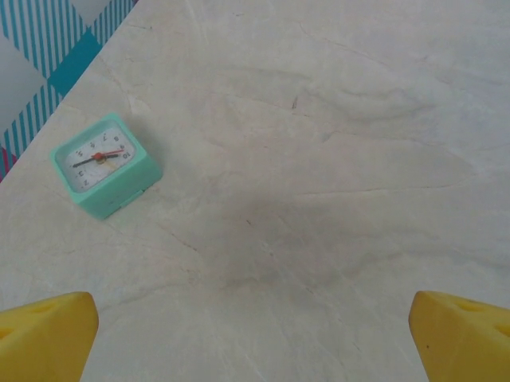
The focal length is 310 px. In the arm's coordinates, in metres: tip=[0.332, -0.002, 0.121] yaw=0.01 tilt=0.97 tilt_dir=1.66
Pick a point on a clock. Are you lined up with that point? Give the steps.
Clock: at (105, 165)
Spot straight below the gripper: (273, 338)
Offset right in the picture ≈ -0.115 m
Offset up in the picture ≈ 0.114 m
Picture right, in the arm's axes = (cos(yaw), sin(yaw)) = (cos(0.01), sin(0.01)) = (1.000, 0.010)
Picture up, in the arm's axes = (-sin(yaw), cos(yaw)) = (-0.010, 1.000)
Move = offset right · picture right + offset up · picture up = -0.115 · (1.000, 0.010) + 0.114 · (-0.010, 1.000) = (-0.116, 0.113) m
New position = tip + move = (0.332, -0.002) + (-0.116, 0.113) = (0.216, 0.111) m
Length of the move = √((-0.116)² + 0.113²) = 0.162 m
Lined up (within 0.02 m)? 0.162 ≥ 0.02, so no
